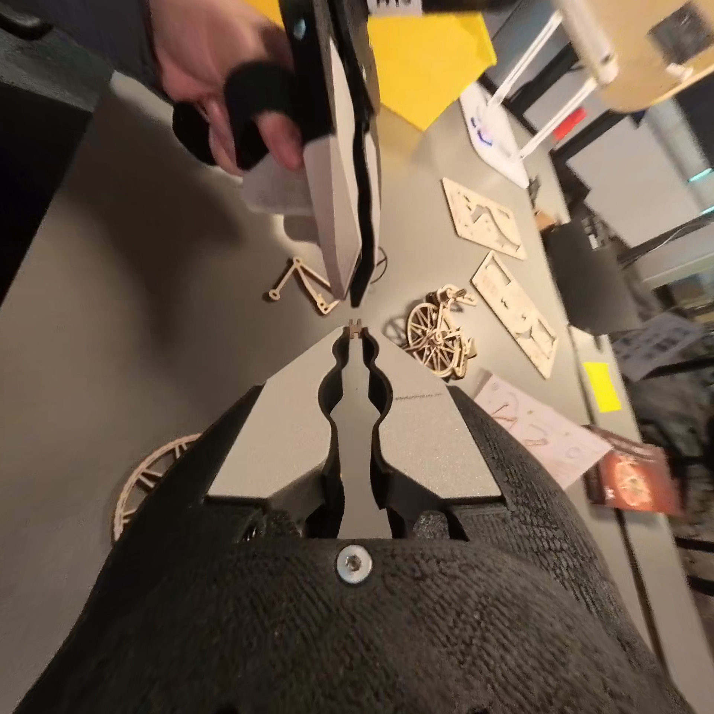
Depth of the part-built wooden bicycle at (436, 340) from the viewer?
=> Estimated at 0.264 meters.
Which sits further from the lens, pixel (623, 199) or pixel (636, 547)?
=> Farther: pixel (623, 199)
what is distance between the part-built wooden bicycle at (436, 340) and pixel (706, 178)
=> roughly 5.076 meters
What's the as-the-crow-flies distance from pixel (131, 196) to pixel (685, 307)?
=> Around 6.351 meters, point to point.
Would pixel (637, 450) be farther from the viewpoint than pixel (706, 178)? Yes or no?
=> No
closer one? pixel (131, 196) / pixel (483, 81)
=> Pixel (131, 196) is in front.
